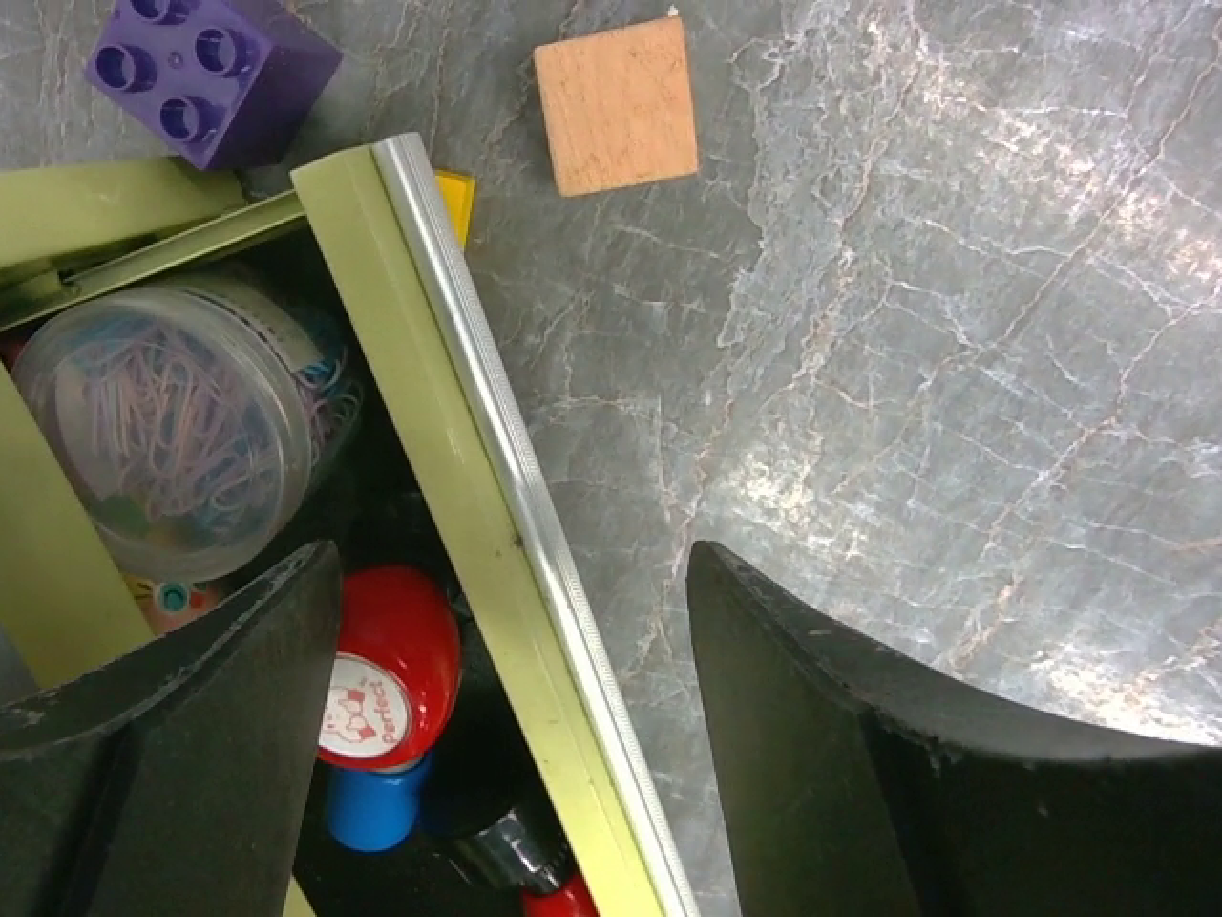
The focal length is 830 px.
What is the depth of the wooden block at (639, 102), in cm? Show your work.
Real size ≈ 2.9 cm
Opposite edges: (546, 120), (691, 93)
Size in pixels = √((691 − 546)² + (120 − 93)²) = 147 px
Depth = focal length × real size ÷ size in pixels = 830 × 2.9 ÷ 147 = 16.4 cm
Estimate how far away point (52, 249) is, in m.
0.146
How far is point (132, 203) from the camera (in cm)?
16.9
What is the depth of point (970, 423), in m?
0.208
